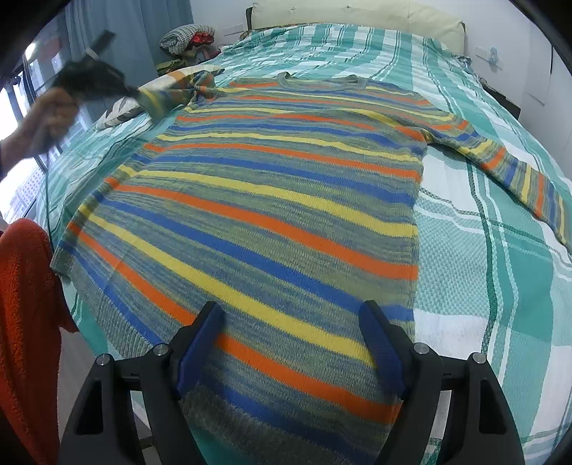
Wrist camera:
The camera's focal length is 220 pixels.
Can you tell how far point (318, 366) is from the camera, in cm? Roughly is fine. Maybe 9cm.
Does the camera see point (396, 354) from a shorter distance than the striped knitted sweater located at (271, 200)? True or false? true
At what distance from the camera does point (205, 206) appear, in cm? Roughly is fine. Depth: 16cm.
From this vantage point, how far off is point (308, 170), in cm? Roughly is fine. Looks like 17cm.
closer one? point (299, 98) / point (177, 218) Point (177, 218) is nearer.
